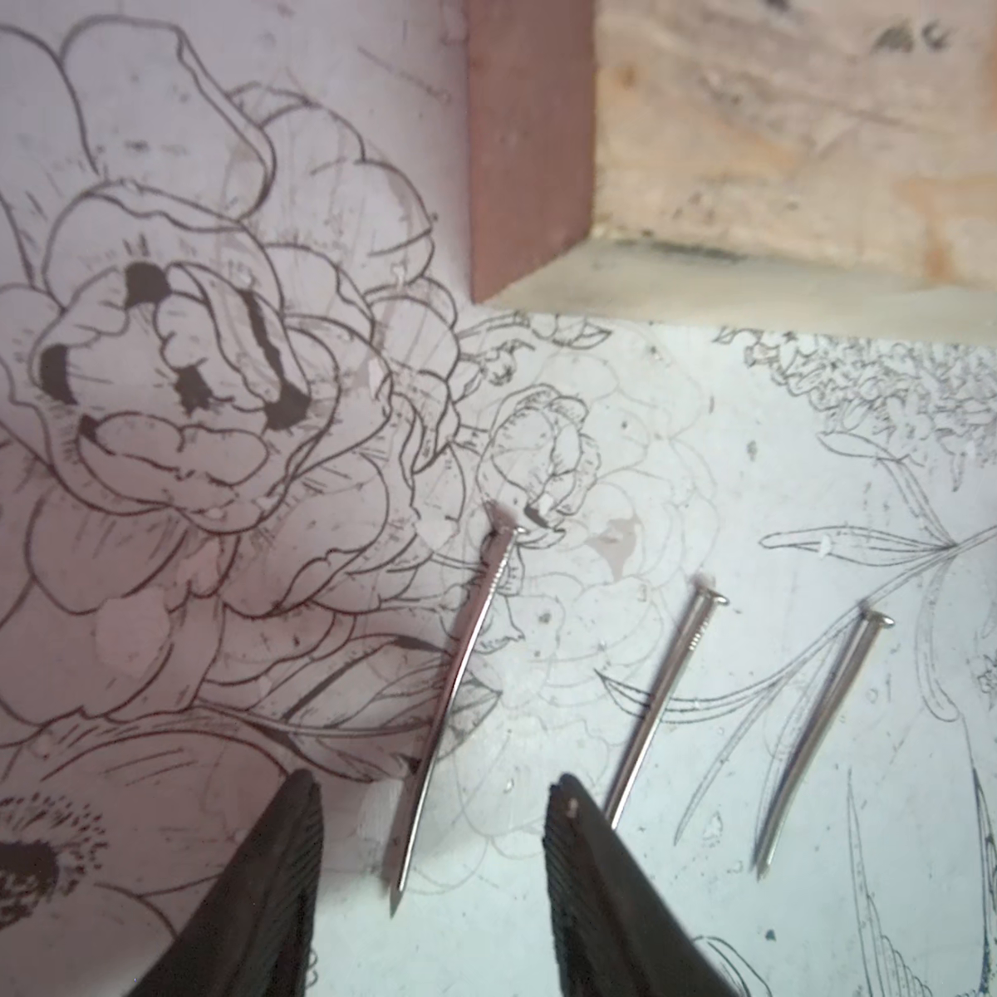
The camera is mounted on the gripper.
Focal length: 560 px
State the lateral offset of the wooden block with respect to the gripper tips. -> 68 mm to the right, roughly.
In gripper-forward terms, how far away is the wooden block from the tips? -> Close to 43 mm.
